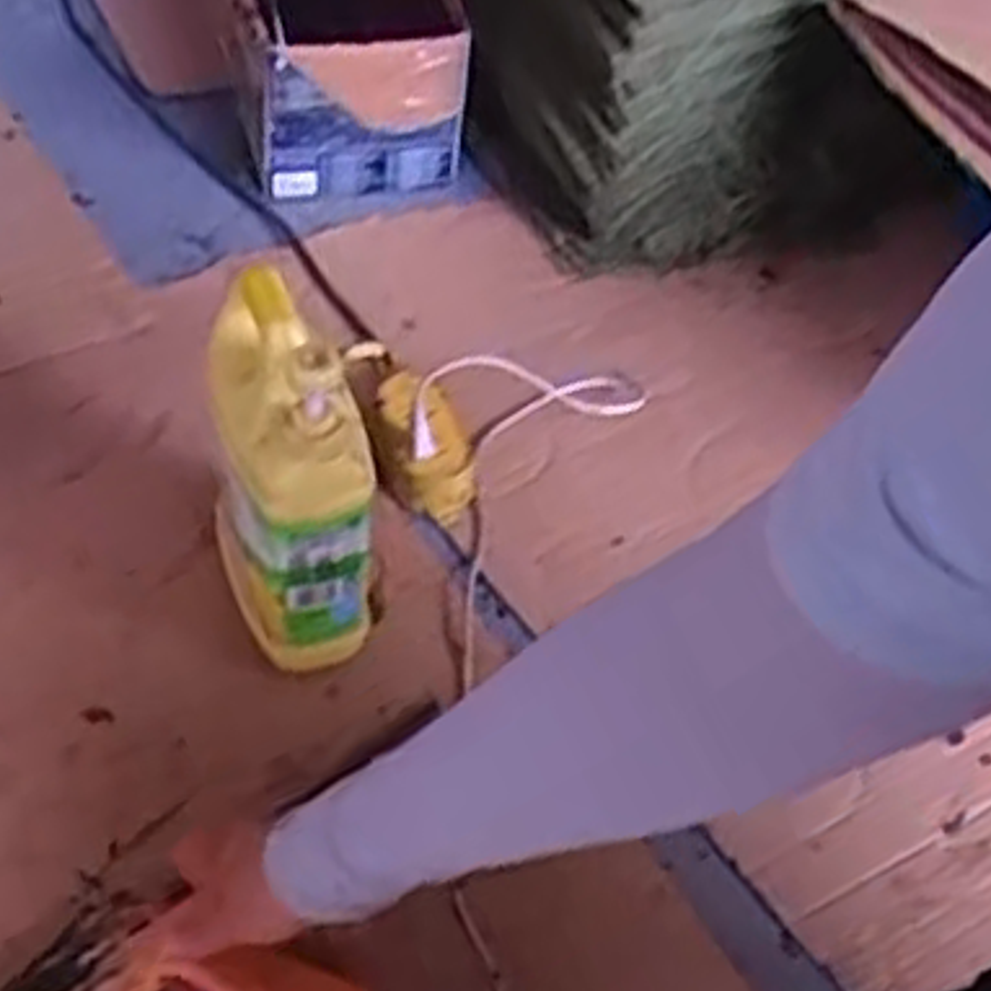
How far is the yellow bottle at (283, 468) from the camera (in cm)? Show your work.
Endpoints: (272, 266), (296, 675)
True size ≈ 24.2 cm
Size in pixels = √((296 - 272)² + (675 - 266)²) = 410 px
Focal length ≈ 1450 px
Depth = focal length · true size / size in pixels = 1450 · 24.2 / 410 = 85.6 cm
